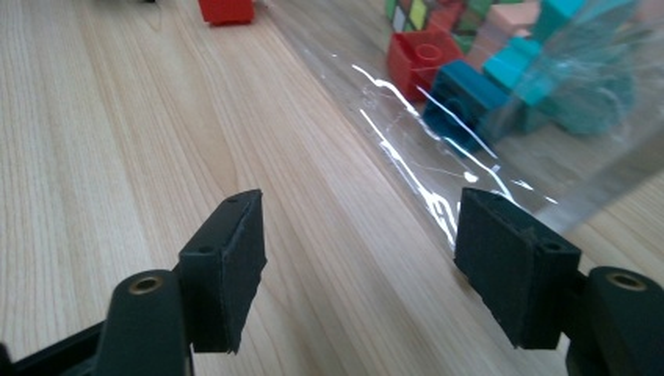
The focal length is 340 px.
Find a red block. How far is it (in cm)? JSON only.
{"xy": [423, 50], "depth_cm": 17.5}
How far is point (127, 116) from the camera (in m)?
0.17
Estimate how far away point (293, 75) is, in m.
0.19
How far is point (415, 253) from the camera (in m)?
0.14
